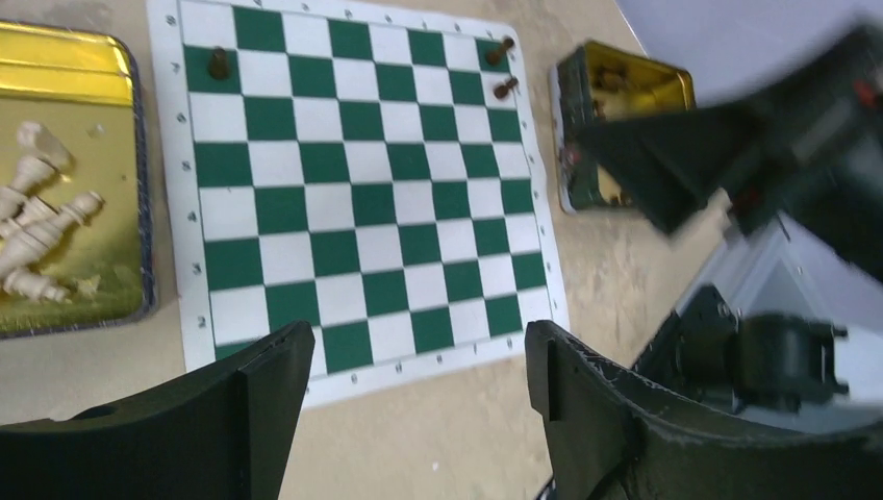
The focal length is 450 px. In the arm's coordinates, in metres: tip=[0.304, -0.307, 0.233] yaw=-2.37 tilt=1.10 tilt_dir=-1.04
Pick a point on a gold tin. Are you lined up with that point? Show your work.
Gold tin: at (69, 72)
Going straight down, the gripper lands at: (313, 342)
Offset right in the image ≈ -0.166 m
Offset up in the image ≈ 0.165 m
Image right, in the arm's axes = (cos(yaw), sin(yaw)) = (cos(-2.37), sin(-2.37)) = (-0.717, -0.697)
Image up, in the arm's axes = (-sin(yaw), cos(yaw)) = (0.697, -0.717)
Move = offset right · image right + offset up · image up = -0.166 · (-0.717, -0.697) + 0.165 · (0.697, -0.717) = (0.234, -0.003) m
New position = tip + move = (0.304, -0.307) + (0.234, -0.003) = (0.538, -0.310) m
Distance to move = √(0.234² + (-0.003)²) = 0.234 m
Lined up (within 0.02 m)? 0.234 ≥ 0.02, so no
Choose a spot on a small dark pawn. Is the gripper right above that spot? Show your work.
Small dark pawn: at (219, 63)
Going straight down, the gripper lands at: (313, 342)
Offset right in the image ≈ -0.085 m
Offset up in the image ≈ 0.200 m
Image right, in the arm's axes = (cos(yaw), sin(yaw)) = (cos(-2.37), sin(-2.37)) = (-0.717, -0.697)
Image up, in the arm's axes = (-sin(yaw), cos(yaw)) = (0.697, -0.717)
Move = offset right · image right + offset up · image up = -0.085 · (-0.717, -0.697) + 0.200 · (0.697, -0.717) = (0.200, -0.084) m
New position = tip + move = (0.304, -0.307) + (0.200, -0.084) = (0.504, -0.391) m
Distance to move = √(0.200² + (-0.084)²) = 0.217 m
Lined up (within 0.02 m)? 0.217 ≥ 0.02, so no
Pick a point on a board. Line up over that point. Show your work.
Board: at (357, 172)
Going straight down, the gripper lands at: (313, 342)
Offset right in the image ≈ 0.026 m
Offset up in the image ≈ 0.140 m
Image right, in the arm's axes = (cos(yaw), sin(yaw)) = (cos(-2.37), sin(-2.37)) = (-0.717, -0.697)
Image up, in the arm's axes = (-sin(yaw), cos(yaw)) = (0.697, -0.717)
Move = offset right · image right + offset up · image up = 0.026 · (-0.717, -0.697) + 0.140 · (0.697, -0.717) = (0.079, -0.119) m
New position = tip + move = (0.304, -0.307) + (0.079, -0.119) = (0.383, -0.426) m
Distance to move = √(0.079² + (-0.119)²) = 0.143 m
Lined up already (within 0.02 m)? 0.143 ≥ 0.02, so no
